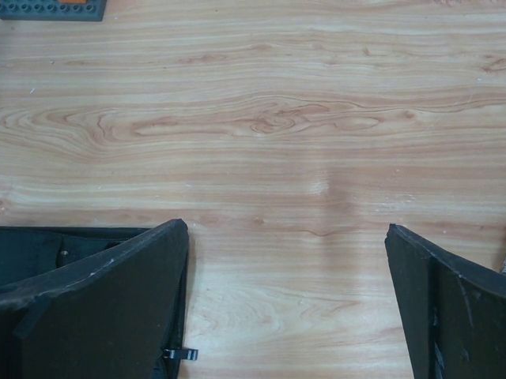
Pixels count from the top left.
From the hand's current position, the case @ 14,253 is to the left.
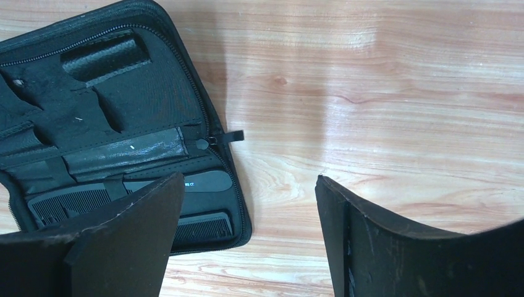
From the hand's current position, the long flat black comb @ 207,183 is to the left.
